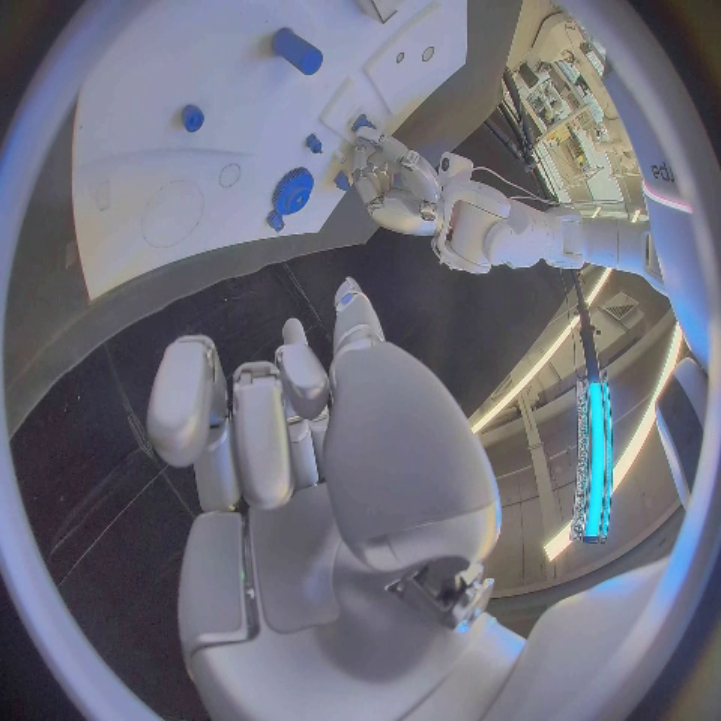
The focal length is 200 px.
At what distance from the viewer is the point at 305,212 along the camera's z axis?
0.307 metres

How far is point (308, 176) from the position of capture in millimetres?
219

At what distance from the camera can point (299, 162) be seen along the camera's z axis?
0.653 ft

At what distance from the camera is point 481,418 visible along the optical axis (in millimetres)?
1976

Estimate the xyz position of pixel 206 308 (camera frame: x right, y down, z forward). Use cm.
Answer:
(-58.4, -16.4, 66.7)

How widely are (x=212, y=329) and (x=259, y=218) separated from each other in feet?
2.020

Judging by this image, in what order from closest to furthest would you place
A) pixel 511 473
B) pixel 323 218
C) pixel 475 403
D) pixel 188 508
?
pixel 323 218 < pixel 188 508 < pixel 475 403 < pixel 511 473

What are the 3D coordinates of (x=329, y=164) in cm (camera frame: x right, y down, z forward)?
(-3.5, -22.8, 24.0)

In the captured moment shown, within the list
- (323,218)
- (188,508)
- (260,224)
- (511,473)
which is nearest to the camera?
(260,224)

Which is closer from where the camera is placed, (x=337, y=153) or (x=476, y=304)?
(x=337, y=153)

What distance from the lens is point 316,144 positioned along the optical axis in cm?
17.7

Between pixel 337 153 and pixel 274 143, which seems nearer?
pixel 274 143

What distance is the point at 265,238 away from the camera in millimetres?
280

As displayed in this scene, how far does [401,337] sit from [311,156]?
942 millimetres

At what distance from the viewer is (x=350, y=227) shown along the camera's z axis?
532 millimetres

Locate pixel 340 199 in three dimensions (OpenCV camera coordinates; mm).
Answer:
(-27, -256, 353)

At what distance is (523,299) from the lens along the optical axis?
93.4cm

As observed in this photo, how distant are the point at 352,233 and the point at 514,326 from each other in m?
1.066

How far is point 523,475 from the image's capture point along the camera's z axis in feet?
6.345

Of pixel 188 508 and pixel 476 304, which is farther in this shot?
pixel 476 304

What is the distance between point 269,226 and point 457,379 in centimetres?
117.1

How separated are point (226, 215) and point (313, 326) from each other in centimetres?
82.4

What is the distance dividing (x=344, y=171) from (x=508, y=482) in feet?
10.301
